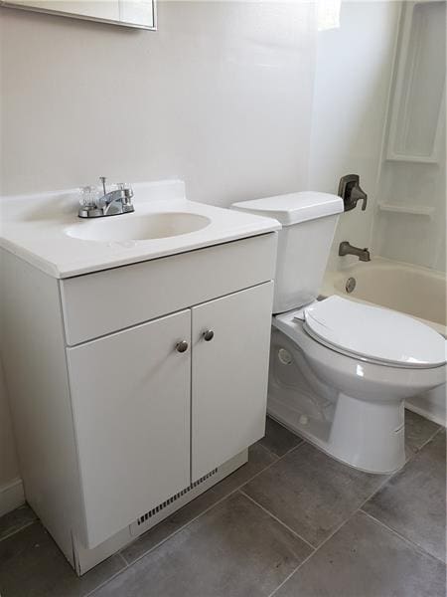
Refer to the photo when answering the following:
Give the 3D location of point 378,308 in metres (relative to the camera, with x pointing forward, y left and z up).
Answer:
(1.58, -0.55, -0.04)

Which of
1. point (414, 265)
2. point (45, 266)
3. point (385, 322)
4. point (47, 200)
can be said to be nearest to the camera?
point (45, 266)

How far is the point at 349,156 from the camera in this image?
2.01 meters

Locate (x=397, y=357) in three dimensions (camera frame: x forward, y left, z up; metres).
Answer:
(1.28, -0.50, -0.17)

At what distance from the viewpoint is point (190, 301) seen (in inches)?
40.5

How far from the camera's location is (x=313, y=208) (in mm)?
1428

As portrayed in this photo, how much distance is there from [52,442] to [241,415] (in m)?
0.53

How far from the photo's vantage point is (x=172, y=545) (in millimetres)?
1218

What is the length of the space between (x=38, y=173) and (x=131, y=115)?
0.31 m

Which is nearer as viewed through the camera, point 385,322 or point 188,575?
point 188,575

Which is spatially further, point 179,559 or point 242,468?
point 242,468

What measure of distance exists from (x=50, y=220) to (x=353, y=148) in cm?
144

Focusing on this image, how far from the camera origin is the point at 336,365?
136cm

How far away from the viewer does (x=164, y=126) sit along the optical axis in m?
1.33

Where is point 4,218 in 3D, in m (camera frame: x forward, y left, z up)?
(1.09, 0.54, 0.20)

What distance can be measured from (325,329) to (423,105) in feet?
4.35

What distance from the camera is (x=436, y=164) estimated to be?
209 cm

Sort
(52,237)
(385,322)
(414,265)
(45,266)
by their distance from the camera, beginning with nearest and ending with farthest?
(45,266), (52,237), (385,322), (414,265)

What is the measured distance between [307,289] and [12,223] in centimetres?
96

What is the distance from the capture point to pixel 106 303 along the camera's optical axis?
0.87 metres

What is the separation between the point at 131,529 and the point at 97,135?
107 centimetres

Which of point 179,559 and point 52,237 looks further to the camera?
point 179,559

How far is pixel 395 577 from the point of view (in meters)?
1.15
